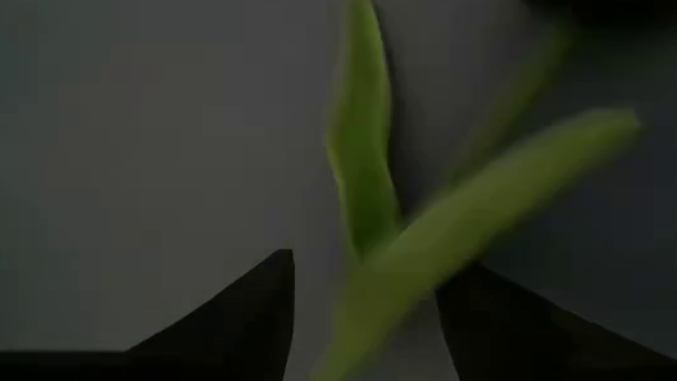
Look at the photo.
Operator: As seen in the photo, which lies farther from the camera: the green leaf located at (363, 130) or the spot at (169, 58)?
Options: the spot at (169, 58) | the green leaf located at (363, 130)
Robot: the spot at (169, 58)
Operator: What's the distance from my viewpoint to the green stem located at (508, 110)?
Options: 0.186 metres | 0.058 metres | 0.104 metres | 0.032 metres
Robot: 0.104 metres
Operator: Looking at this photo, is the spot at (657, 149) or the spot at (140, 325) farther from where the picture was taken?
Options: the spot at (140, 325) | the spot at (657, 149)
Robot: the spot at (140, 325)
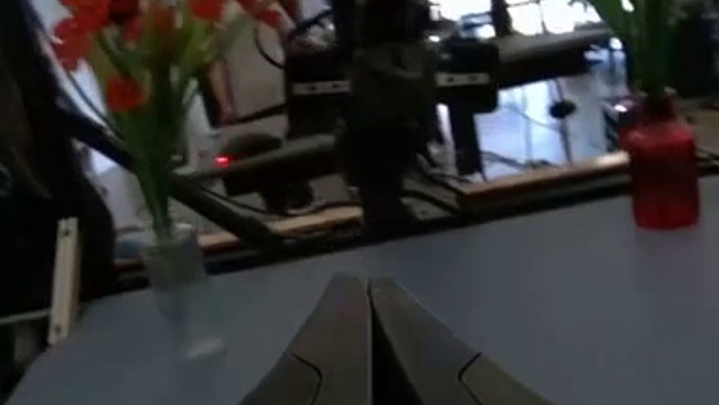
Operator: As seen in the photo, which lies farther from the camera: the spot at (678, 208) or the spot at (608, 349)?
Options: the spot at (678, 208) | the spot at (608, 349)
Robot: the spot at (678, 208)
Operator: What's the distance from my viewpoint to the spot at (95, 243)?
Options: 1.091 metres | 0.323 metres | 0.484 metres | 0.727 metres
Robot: 0.727 metres
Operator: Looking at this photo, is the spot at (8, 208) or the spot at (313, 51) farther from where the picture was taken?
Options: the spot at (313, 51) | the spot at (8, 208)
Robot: the spot at (8, 208)
